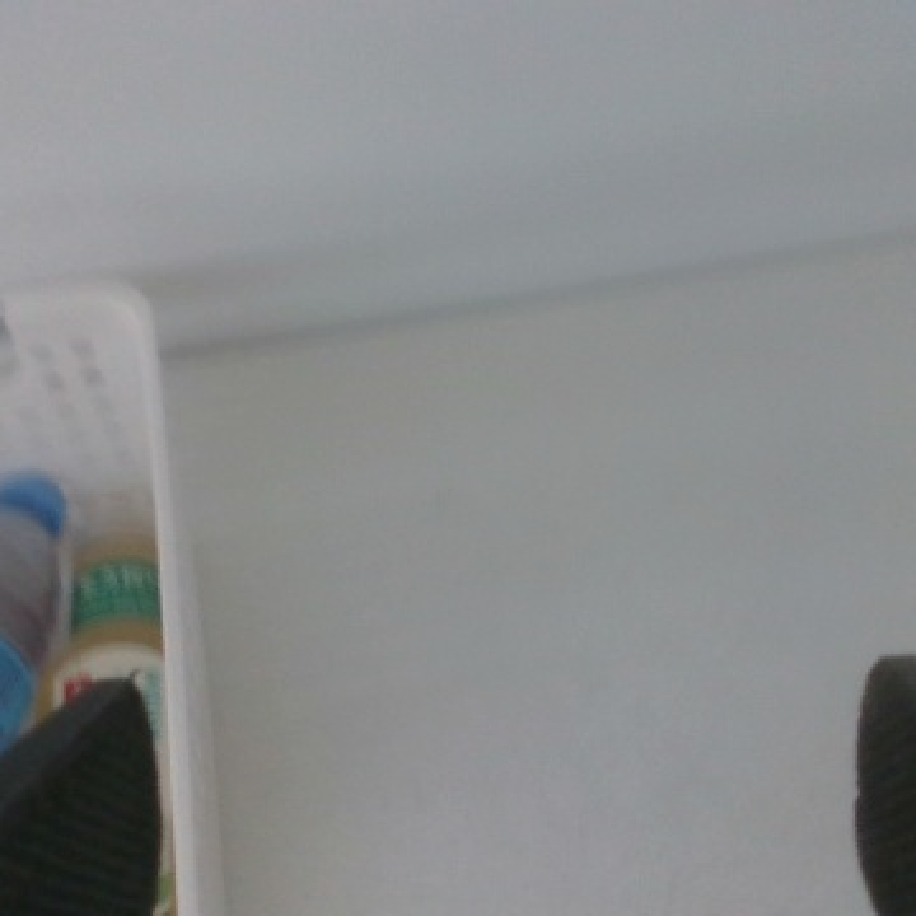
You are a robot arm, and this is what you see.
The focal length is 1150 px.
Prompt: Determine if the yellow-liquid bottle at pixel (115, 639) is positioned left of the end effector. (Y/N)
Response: Y

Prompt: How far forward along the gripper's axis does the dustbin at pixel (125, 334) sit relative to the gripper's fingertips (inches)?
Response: 13.4

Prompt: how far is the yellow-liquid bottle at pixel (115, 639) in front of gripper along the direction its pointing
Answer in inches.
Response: 11.2

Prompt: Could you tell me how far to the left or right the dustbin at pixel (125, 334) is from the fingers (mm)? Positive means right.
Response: -138

